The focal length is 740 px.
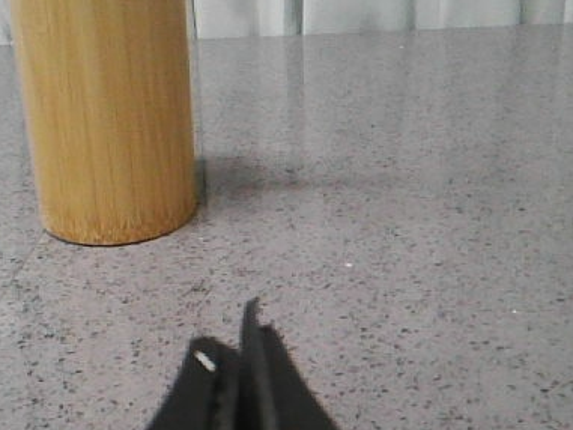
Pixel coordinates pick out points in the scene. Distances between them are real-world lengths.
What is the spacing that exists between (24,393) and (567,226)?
0.252 metres

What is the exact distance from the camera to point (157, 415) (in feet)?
0.291

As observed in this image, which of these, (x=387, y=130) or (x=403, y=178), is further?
(x=387, y=130)

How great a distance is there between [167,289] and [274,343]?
8.27 inches

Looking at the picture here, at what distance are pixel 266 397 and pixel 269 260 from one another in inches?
9.50

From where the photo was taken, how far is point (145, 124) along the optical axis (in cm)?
33.0

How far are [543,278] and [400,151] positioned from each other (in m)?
0.154

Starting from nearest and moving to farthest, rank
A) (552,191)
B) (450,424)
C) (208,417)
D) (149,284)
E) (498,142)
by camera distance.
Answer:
(208,417) → (450,424) → (149,284) → (552,191) → (498,142)

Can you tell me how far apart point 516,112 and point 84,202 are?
310 mm

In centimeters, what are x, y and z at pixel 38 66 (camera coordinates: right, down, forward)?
(-10.9, -6.5, 31.6)

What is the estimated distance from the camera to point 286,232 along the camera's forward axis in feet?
1.178

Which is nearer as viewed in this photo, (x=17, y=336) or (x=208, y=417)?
(x=208, y=417)

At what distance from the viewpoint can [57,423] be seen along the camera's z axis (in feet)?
0.787

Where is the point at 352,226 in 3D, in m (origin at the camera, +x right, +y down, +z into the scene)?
(0.032, 0.005, 0.365)

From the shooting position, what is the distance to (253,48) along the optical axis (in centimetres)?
70.7

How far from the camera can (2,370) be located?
26.4cm

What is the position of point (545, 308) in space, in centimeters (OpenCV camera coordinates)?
(9.9, 3.6, 29.8)

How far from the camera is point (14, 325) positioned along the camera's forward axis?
29.0 cm

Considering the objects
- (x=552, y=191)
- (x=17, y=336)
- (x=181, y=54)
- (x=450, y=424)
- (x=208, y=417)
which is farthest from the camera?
(x=552, y=191)

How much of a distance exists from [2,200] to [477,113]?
1.029ft

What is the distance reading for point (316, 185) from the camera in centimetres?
40.9

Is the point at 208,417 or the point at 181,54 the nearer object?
the point at 208,417

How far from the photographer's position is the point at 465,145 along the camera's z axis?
46.1cm
